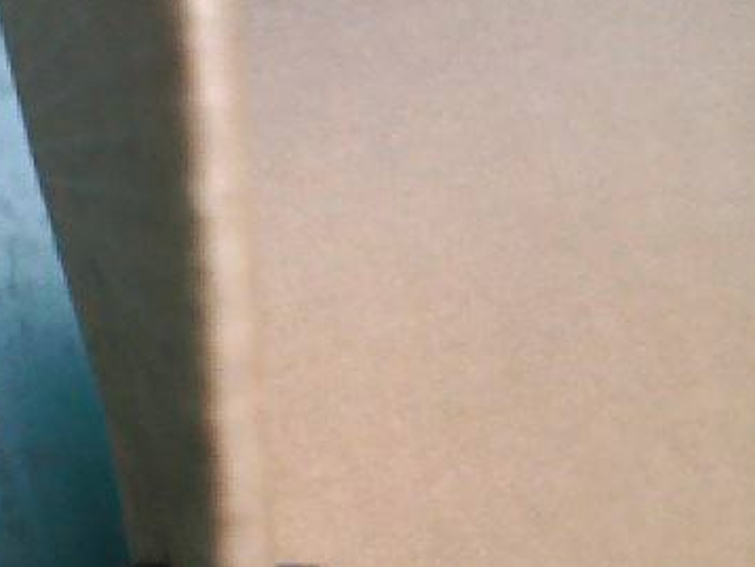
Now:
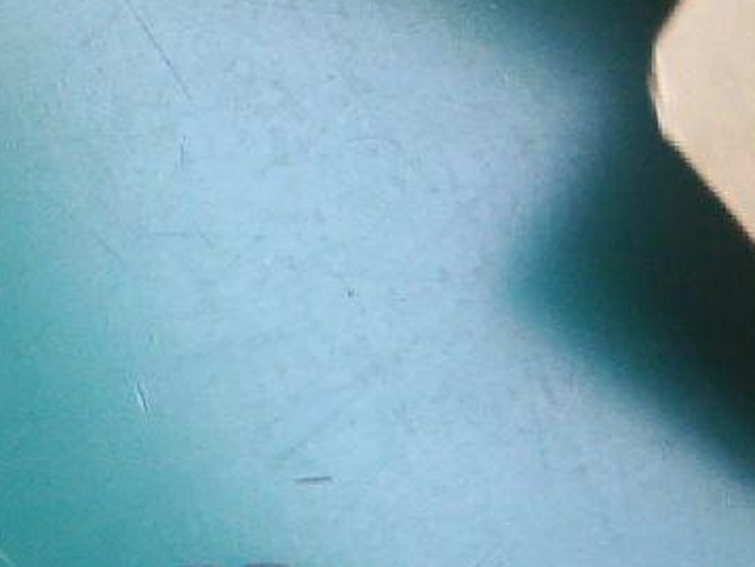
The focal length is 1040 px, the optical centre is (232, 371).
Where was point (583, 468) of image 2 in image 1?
out of view
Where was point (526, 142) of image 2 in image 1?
out of view
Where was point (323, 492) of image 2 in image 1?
out of view
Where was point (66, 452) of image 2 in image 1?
out of view
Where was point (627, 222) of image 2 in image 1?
out of view
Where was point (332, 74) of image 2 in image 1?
out of view
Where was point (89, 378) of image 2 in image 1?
out of view
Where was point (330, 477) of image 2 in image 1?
out of view
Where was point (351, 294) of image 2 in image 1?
out of view
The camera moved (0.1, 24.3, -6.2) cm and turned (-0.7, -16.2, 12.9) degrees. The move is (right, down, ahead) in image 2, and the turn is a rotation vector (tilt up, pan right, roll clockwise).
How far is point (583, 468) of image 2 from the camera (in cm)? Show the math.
Same point in image 1: out of view, so can't triangulate
Depth: about 26.4 cm
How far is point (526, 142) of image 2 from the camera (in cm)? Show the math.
Same point in image 1: out of view, so can't triangulate
Depth: about 28.6 cm
